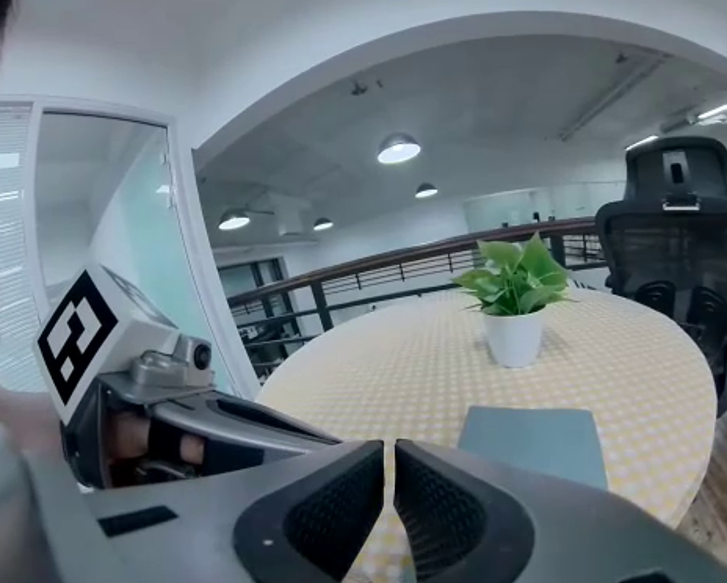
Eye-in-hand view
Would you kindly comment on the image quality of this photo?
It is fairly bright but a little soft, with strong wide-angle distortion.
How far off is the notebook @ (536, 444) from whoever took this picture in millimeters? Roughly is fine. Leave out the unit.
170
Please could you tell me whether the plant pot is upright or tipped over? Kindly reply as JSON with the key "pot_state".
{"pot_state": "upright"}
In this photo, does the spot at pixel (505, 206) lie less than 3000mm from the point the shot was taken from? Yes or no?
No.
Say how far the notebook @ (536, 444) is from the spot at pixel (442, 486). I need it in millimeters. Roughly is fine. Leave out the unit.
204
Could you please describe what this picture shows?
A gripper is held over a round table with a yellow and white checked cloth, a potted green plant and a flat blue-grey item on it, in an office-like space with a railing, a dark mesh chair and hanging lamps, while a second gripper-like device with a black and white marker is at the left.
